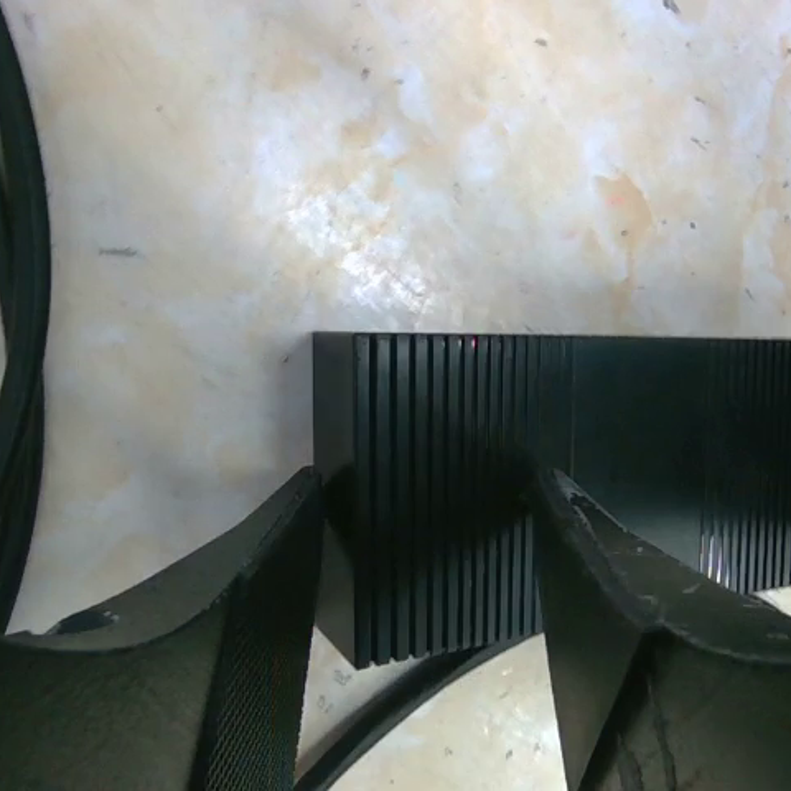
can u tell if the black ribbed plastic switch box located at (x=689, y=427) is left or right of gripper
right

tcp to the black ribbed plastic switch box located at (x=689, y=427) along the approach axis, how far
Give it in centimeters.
2.0 cm

